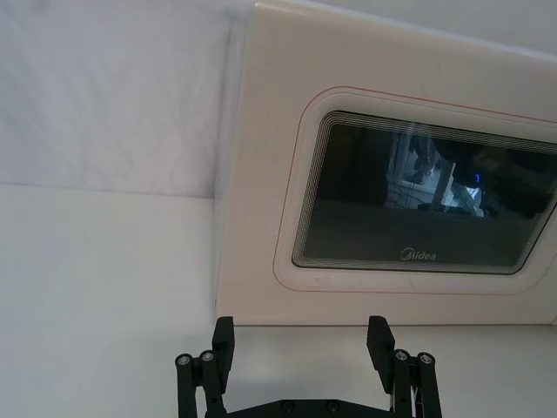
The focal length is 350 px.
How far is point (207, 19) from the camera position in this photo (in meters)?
0.429

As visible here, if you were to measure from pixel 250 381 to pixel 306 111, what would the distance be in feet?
0.700

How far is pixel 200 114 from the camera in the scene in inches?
19.11

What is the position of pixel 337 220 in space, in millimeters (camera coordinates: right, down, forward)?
(43, 9, 265)

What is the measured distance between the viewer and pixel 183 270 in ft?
1.274

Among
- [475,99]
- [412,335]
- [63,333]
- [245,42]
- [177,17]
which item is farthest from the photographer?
[177,17]

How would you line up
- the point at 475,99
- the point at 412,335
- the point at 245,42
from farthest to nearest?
1. the point at 412,335
2. the point at 475,99
3. the point at 245,42

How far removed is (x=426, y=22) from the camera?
1.975 feet

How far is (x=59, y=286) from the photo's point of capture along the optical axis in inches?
13.04

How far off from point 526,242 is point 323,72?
25.0 cm

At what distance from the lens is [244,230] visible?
252 millimetres

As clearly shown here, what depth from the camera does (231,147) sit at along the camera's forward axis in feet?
0.779

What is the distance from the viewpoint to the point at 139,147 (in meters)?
0.491

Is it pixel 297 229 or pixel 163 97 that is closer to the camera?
pixel 297 229

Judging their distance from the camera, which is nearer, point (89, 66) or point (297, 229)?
point (297, 229)

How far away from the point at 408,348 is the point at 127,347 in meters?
0.251

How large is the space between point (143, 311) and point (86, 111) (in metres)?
0.290

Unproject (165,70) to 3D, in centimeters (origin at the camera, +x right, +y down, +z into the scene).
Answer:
(-15.1, -18.1, 44.9)

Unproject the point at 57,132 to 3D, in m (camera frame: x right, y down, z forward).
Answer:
(-0.301, -0.103, 0.461)

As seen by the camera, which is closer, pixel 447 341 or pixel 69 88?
pixel 447 341

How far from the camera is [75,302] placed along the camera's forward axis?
31.8 cm

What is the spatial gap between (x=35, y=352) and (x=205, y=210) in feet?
0.910

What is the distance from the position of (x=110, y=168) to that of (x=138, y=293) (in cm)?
23.4
